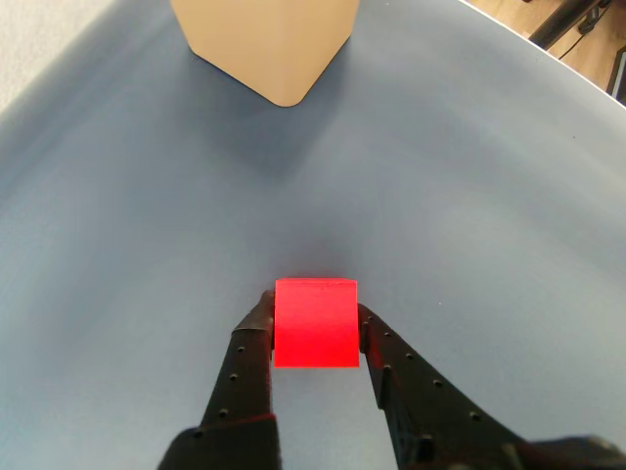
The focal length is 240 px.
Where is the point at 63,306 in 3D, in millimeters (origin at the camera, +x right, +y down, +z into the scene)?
(-141, 42, 138)

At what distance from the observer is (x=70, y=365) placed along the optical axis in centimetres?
13.5

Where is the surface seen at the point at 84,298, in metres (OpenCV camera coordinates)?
(-0.129, 0.037, 0.139)

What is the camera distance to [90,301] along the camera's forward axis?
13.9 cm

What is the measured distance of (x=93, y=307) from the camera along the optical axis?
139 mm

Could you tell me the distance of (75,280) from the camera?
0.140 metres

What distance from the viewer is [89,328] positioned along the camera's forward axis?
0.138 meters

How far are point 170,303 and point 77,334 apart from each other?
0.179ft

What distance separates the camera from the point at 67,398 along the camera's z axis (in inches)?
5.23

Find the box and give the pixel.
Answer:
(263, 39)

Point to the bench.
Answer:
(489, 225)

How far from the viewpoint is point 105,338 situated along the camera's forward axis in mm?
138

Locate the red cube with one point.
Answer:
[315, 321]

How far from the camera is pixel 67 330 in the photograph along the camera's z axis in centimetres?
13.7
